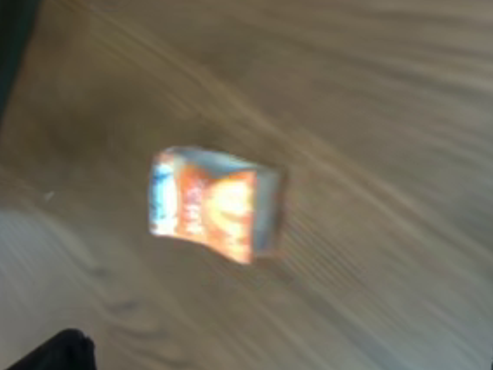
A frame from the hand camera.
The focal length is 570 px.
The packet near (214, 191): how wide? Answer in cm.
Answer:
5.4 cm
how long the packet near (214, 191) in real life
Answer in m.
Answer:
0.079 m
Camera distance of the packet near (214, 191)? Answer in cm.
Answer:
30.7 cm
